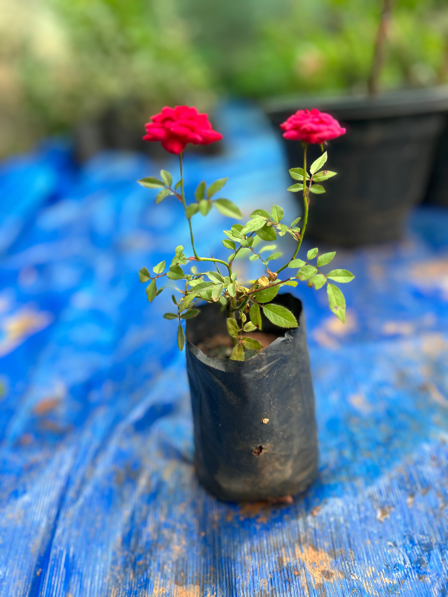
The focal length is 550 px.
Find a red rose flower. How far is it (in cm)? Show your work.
Position in the image: (180, 129)
Endpoints: (145, 127), (221, 135)
Apparent span = √((221 - 145)² + (135 - 127)²) = 76 px
True span ≈ 5.4 cm
Distance from the camera = focal length · true span / apparent span = 550 · 5.4 / 76 = 39.1 cm
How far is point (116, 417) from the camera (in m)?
0.64
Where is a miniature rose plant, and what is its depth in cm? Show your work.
Position in the image: (242, 234)
Endpoints: (205, 114), (258, 349)
Apparent span = √((258 - 205)² + (349 - 114)²) = 241 px
True span ≈ 19.3 cm
Distance from the camera = focal length · true span / apparent span = 550 · 19.3 / 241 = 44.0 cm
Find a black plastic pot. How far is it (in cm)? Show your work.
Position in the image: (245, 406)
Endpoints: (218, 306), (260, 498)
Apparent span = √((260 - 218)² + (498 - 306)²) = 197 px
True span ≈ 17.3 cm
Distance from the camera = focal length · true span / apparent span = 550 · 17.3 / 197 = 48.3 cm
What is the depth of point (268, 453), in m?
0.49
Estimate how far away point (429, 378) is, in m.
0.66
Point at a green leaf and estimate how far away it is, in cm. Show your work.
Position in the image: (336, 301)
Endpoints: (328, 282), (343, 322)
Apparent span = √((343 - 328)² + (322 - 282)²) = 43 px
True span ≈ 3.2 cm
Distance from the camera = focal length · true span / apparent span = 550 · 3.2 / 43 = 40.9 cm
